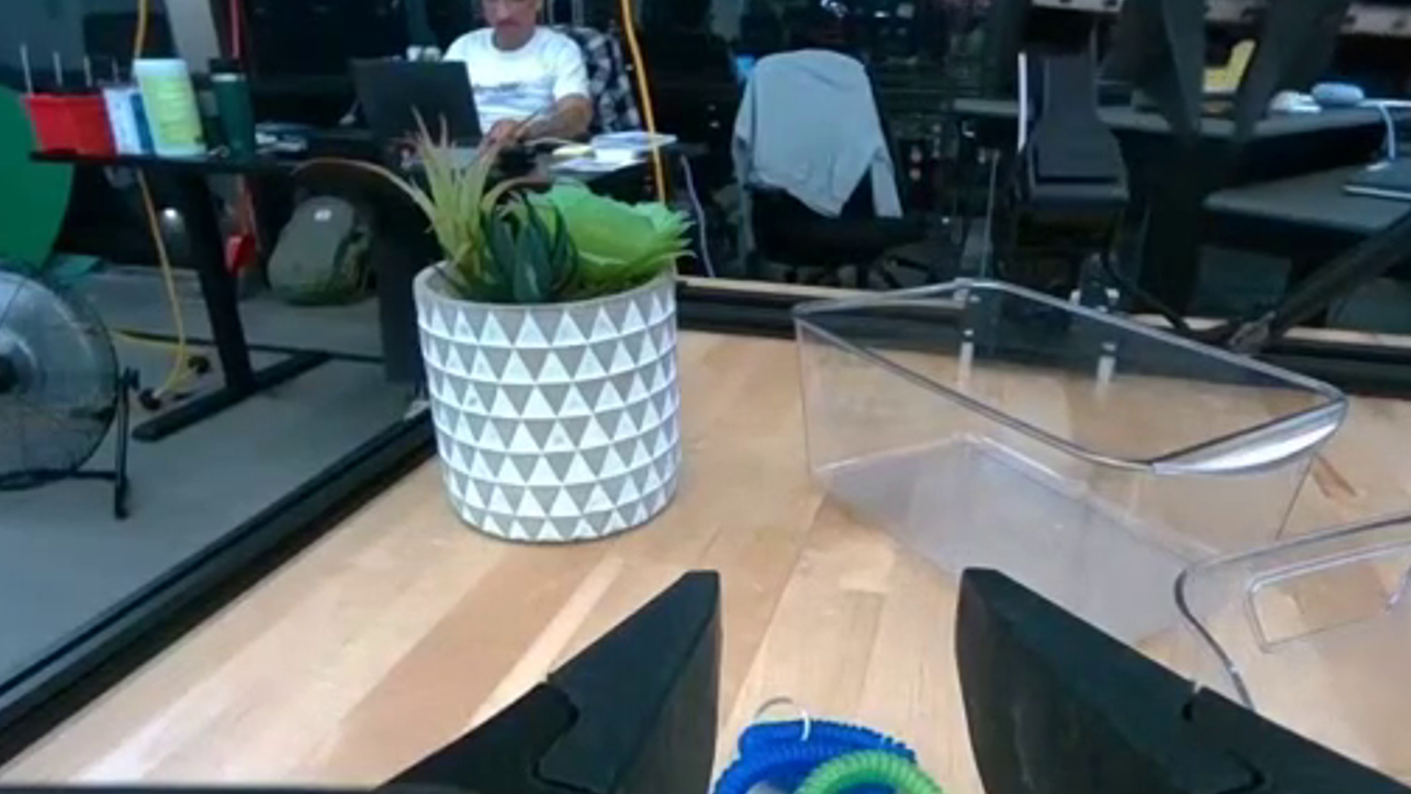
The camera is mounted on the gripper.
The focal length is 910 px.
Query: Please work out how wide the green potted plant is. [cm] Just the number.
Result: 12.2
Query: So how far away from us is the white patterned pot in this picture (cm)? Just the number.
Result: 42.6
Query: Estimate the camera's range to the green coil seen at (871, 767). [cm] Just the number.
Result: 29.7
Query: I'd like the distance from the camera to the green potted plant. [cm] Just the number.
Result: 42.2
